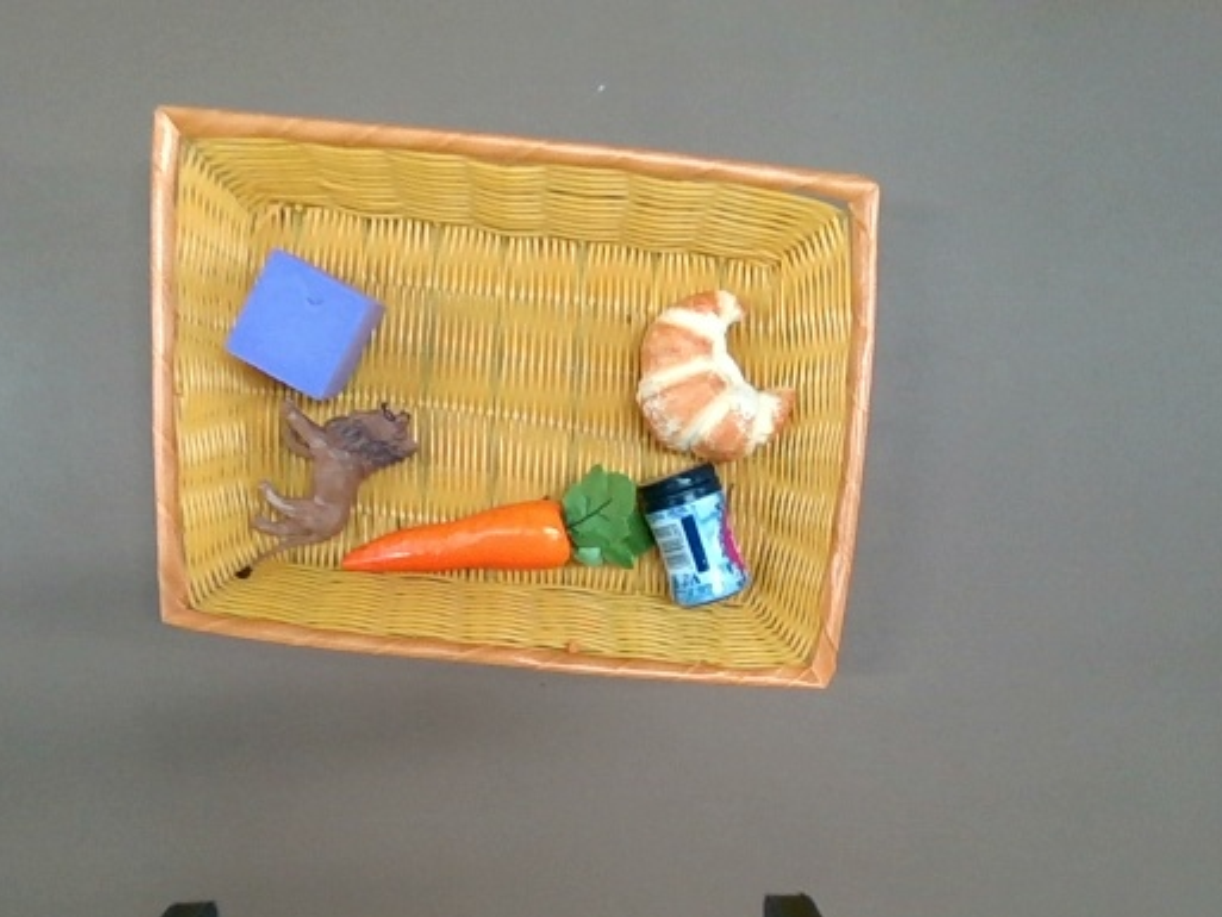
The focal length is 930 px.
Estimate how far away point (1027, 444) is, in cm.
58.1
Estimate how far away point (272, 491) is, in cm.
55.6
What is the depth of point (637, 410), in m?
0.573
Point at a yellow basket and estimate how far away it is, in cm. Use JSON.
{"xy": [506, 396], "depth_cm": 57.2}
